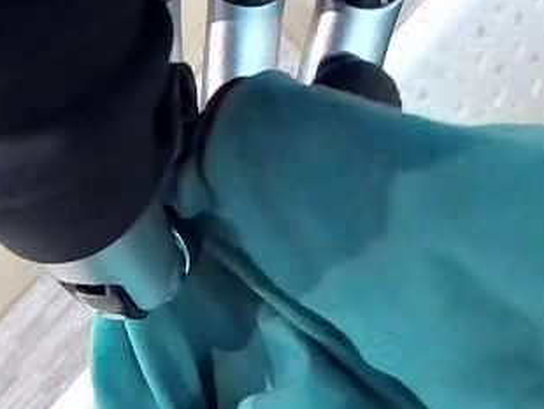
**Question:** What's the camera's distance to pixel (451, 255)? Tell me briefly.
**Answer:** The camera's distance to pixel (451, 255) comes out to 8.7 centimeters.

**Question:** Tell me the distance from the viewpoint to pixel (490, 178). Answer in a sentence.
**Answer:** Seen from the camera, pixel (490, 178) lies at a depth of 8.4 centimeters.

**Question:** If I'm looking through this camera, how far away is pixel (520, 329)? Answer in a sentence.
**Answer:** Seen from the camera, pixel (520, 329) lies at a depth of 8.8 centimeters.

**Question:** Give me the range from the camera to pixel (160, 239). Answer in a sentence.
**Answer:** The estimated depth of pixel (160, 239) from the camera is 8.5 centimeters.

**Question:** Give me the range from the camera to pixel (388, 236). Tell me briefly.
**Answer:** Looking through the camera, pixel (388, 236) is about 8.9 centimeters away.

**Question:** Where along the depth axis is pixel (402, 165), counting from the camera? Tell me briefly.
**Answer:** The camera is separated from pixel (402, 165) by 8.5 centimeters.

